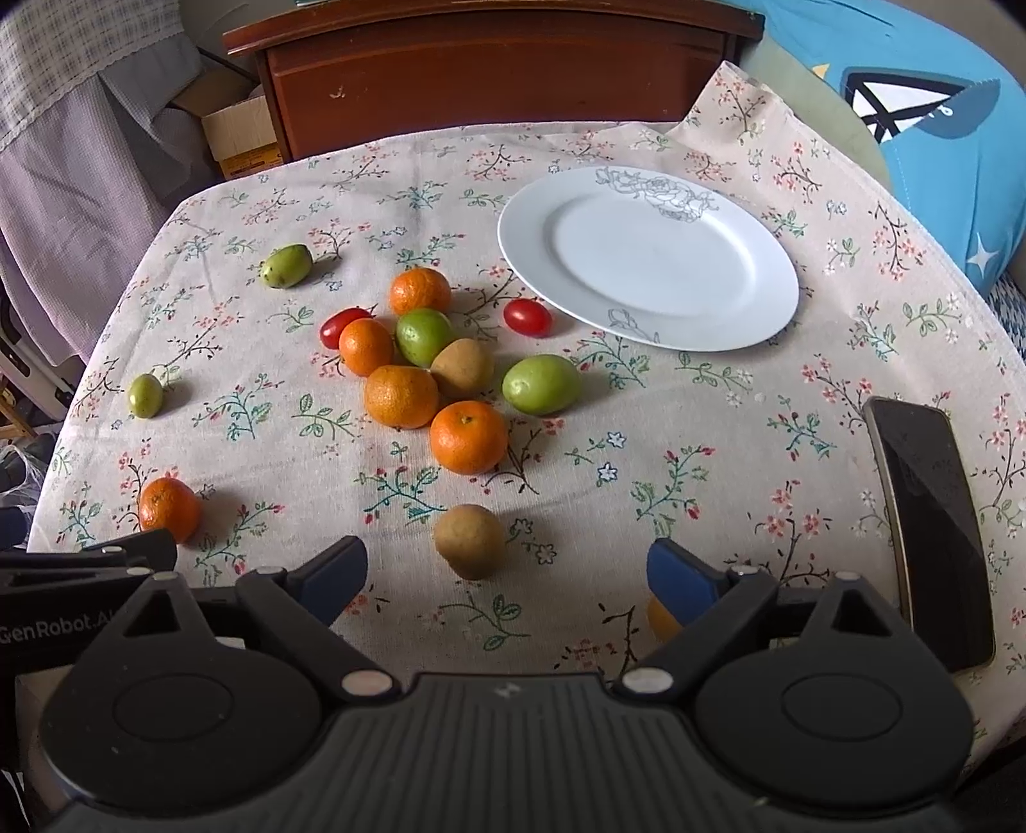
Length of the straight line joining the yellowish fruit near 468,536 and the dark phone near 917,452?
24.8 cm
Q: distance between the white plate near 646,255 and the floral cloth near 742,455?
15.1 cm
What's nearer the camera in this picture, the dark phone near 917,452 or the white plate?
the dark phone
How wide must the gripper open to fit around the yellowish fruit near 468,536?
2.5 cm
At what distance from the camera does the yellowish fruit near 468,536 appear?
16.8 cm
